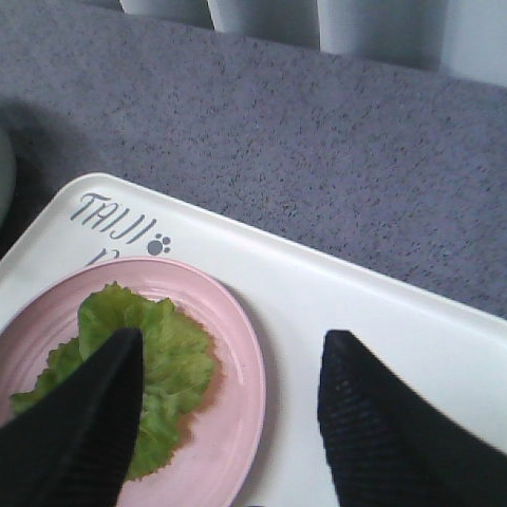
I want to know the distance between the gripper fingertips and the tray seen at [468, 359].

23.3 cm

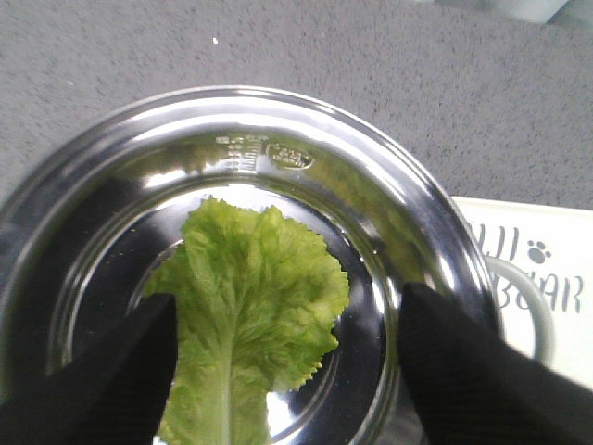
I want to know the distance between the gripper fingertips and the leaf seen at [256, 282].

14.0 cm

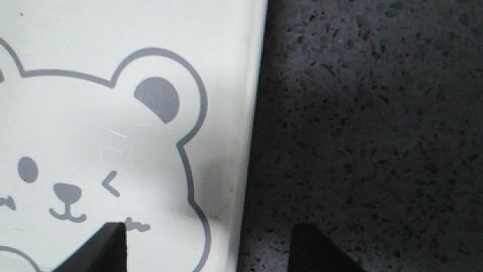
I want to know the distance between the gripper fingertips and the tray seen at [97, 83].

7.5 cm

